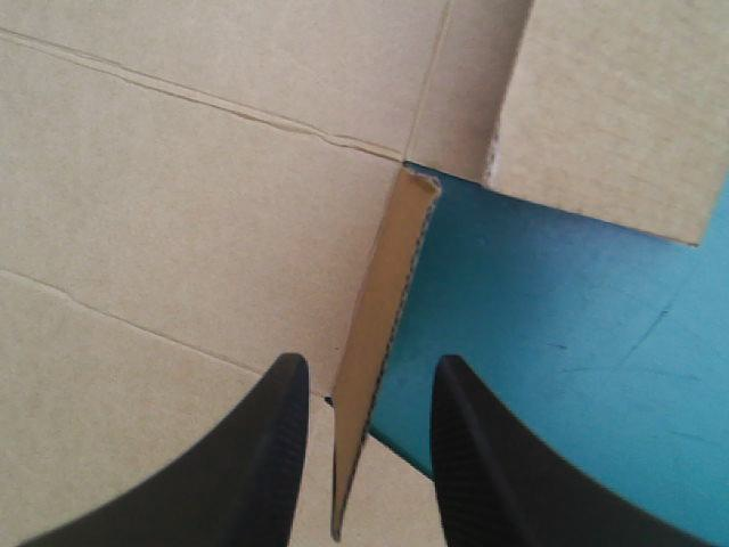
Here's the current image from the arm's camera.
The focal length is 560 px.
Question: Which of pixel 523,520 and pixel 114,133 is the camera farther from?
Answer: That would be pixel 114,133.

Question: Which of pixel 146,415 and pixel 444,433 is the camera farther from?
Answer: That would be pixel 146,415.

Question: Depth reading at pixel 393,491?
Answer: 227 mm, roughly.

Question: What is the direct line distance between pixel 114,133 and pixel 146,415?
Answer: My estimate is 119 mm.

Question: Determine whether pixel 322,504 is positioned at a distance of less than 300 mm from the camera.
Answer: Yes

